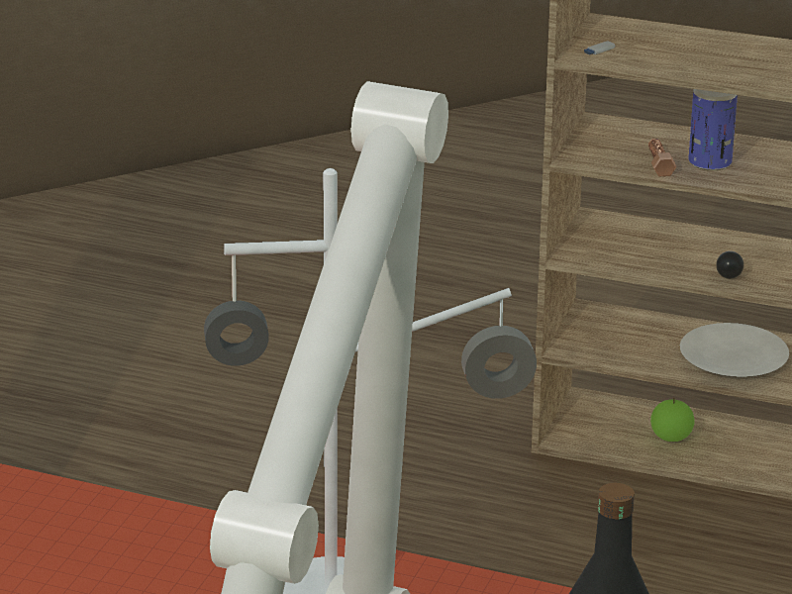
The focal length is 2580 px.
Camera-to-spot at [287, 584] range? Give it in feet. 8 ft.
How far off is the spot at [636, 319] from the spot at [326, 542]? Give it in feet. 6 ft.
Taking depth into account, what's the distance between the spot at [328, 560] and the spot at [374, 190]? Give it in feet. 2 ft.
